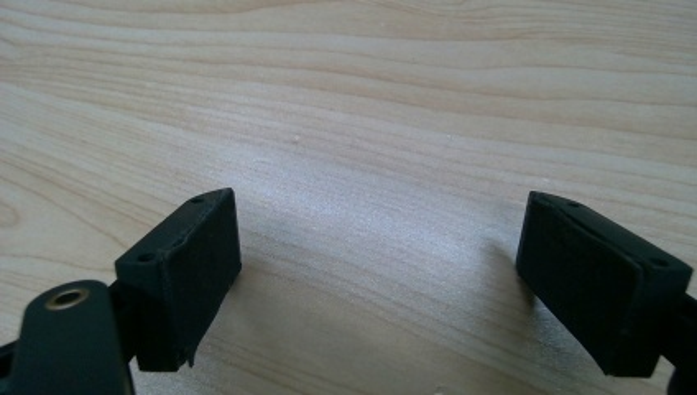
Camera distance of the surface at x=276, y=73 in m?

0.14 metres or so.

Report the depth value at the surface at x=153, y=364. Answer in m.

Estimated at 0.07 metres.

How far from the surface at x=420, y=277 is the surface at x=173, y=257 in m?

Best guess: 0.07 metres.

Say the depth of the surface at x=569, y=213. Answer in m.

It's about 0.08 metres away.

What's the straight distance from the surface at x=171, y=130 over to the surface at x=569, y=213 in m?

About 0.13 metres, straight-line.

